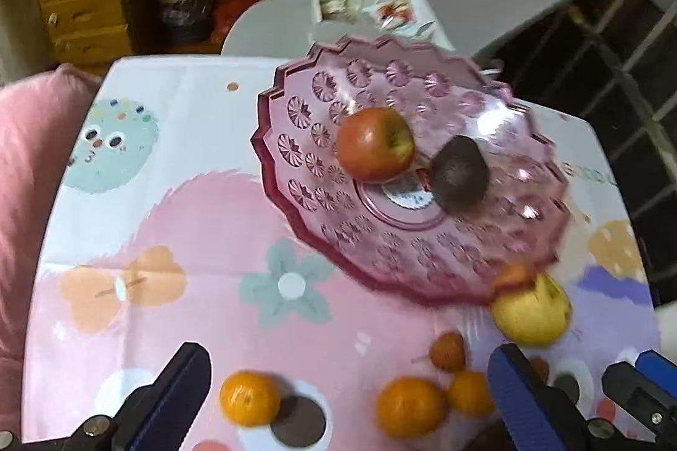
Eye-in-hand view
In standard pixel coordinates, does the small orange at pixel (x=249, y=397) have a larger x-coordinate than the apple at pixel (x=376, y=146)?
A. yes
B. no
B
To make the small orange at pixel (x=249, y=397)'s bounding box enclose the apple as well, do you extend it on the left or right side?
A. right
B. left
A
